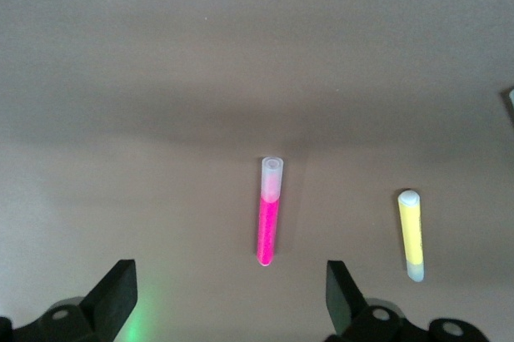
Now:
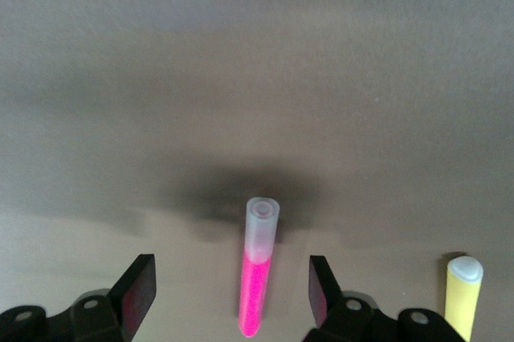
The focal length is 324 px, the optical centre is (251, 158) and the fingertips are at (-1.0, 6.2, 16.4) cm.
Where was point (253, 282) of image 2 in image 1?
[267, 218]
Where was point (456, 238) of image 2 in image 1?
[401, 177]
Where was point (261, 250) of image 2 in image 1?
[272, 192]
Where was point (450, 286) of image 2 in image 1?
[401, 212]
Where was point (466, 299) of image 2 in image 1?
[412, 219]
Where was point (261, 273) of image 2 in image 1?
[273, 209]
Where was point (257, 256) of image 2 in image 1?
[270, 197]
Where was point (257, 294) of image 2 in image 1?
[270, 227]
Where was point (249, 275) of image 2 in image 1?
[265, 212]
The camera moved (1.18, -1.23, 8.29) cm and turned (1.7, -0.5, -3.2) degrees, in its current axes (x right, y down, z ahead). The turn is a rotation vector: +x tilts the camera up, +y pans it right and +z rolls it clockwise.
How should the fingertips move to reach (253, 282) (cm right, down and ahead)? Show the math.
Same point in image 1: (267, 218)
Lens distortion: small
With the camera's turn undone = (267, 218) rotated by (-1.7, 0.5, 3.2) degrees = (266, 229)
Disparity in y = 229 − 282 = -53 px
Pixels from centre = 229 − 158 = 71 px
Depth = (focal length × move down − pixels from centre × move ahead) ÷ disparity = (324 × (-1.23) − 71 × 8.29) ÷ (-53) = (-398.52 − 588.59) ÷ (-53) = -987.11 ÷ (-53) = 18.6 cm
Right of the camera = (x − centre x) × depth ÷ focal length = (253 − 251) × 18.6 ÷ 324 = 0.1 cm
Down from the camera = (y − centre y) × depth ÷ focal length = (282 − 158) × 18.6 ÷ 324 = 7.1 cm
Offset = (right, down, depth) − fingertips = (0.1, 7.1, 18.6) − (-1.0, 6.2, 16.4) = (1.1, 0.9, 2.2) cm
Would the fingertips close on that exact spot? no
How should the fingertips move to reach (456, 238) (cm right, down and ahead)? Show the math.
Same point in image 1: (401, 177)
Lens distortion: small
With the camera's turn undone = (401, 177) rotated by (-1.7, 0.5, 3.2) degrees = (403, 195)
Disparity in x = 403 − 456 = -53 px
Pixels from centre = 403 − 251 = 152 px
Depth = (focal length × move right − pixels from centre × move ahead) ÷ disparity = (324 × 1.18 − 152 × 8.29) ÷ (-53) = (382.32 − 1260.08) ÷ (-53) = -877.76 ÷ (-53) = 16.6 cm
Right of the camera ≈ 10.7 cm
Down from the camera ≈ 4.2 cm
Offset = (right, down, depth) − fingertips = (10.7, 4.2, 16.6) − (-1.0, 6.2, 16.4) = (11.7, -2.0, 0.2) cm
Would the fingertips close on that exact spot? no
